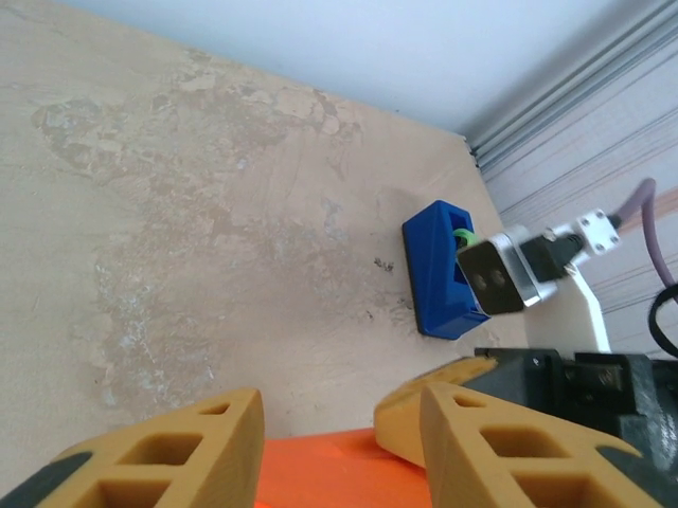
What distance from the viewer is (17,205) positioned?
0.290 metres

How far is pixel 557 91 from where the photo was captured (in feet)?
2.367

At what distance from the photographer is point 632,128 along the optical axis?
64.1 cm

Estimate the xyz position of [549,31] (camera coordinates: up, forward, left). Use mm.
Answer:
(364, 675, -354)

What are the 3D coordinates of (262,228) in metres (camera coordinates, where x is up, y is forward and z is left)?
(0.023, 0.408, 0.072)

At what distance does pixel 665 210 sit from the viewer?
606 mm

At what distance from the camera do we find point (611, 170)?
0.662m

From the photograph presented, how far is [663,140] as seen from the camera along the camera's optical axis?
2.004 feet

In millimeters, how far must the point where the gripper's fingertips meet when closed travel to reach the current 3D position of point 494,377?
108

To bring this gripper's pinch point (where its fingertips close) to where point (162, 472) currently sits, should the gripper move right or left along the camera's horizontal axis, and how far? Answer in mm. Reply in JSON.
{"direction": "left", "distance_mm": 26}

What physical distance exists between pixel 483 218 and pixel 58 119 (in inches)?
23.34

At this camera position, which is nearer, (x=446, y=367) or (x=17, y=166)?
(x=446, y=367)

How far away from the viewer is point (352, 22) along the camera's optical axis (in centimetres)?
56.2

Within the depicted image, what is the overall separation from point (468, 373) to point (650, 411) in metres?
0.068

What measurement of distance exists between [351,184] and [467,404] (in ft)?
1.494

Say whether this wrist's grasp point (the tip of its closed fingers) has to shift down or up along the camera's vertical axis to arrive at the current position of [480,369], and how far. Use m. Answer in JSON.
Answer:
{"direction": "down", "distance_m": 0.020}

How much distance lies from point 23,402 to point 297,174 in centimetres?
32.3

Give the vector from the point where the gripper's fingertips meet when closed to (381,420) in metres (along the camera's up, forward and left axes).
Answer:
(-0.041, 0.089, -0.020)

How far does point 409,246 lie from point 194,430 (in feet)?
1.517

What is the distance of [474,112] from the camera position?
822mm

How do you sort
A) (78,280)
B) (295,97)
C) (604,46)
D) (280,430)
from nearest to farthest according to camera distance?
(78,280), (280,430), (295,97), (604,46)

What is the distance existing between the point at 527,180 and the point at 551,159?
0.055 meters

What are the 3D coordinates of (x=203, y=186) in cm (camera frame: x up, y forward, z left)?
(6.1, 39.1, 12.4)

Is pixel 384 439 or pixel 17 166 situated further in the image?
pixel 17 166

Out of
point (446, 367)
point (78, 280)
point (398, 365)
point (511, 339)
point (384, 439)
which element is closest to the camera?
point (384, 439)

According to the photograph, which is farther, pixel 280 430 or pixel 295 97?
pixel 295 97

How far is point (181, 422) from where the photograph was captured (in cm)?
7.4
